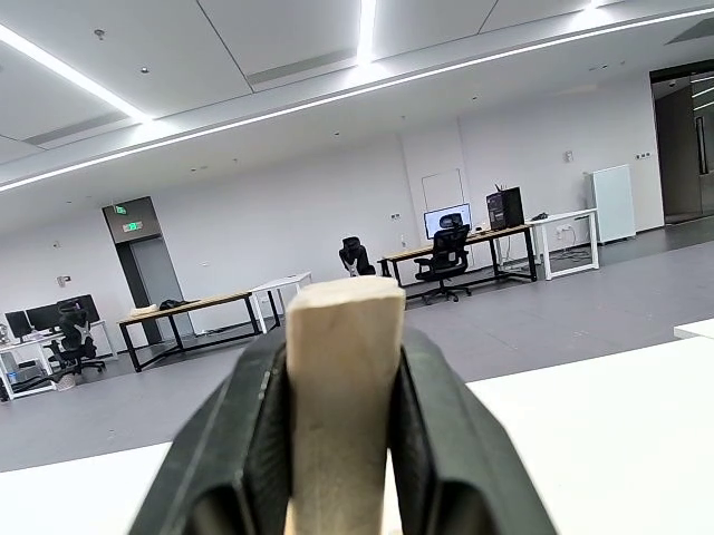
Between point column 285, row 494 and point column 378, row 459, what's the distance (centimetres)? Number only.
2.1

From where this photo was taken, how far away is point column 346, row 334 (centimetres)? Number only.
6.9

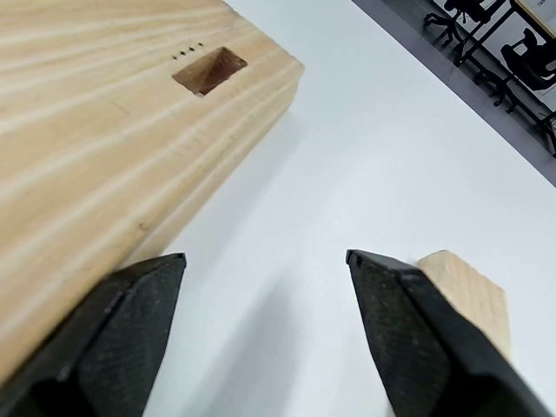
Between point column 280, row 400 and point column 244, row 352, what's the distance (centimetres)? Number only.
2.4

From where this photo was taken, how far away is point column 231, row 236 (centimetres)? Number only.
13.5

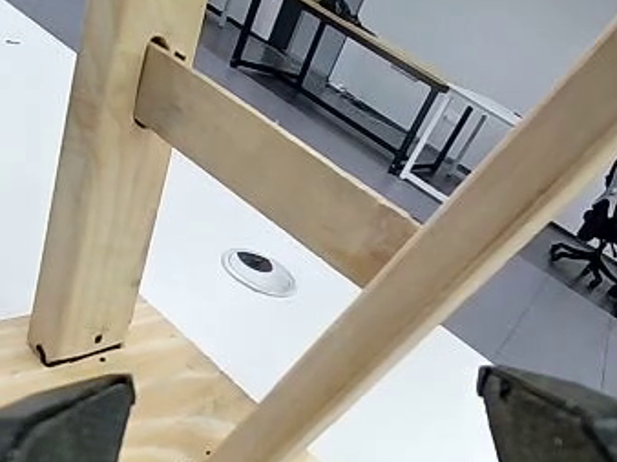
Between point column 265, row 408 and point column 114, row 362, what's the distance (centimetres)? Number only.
9.5

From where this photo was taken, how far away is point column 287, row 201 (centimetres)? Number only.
16.9

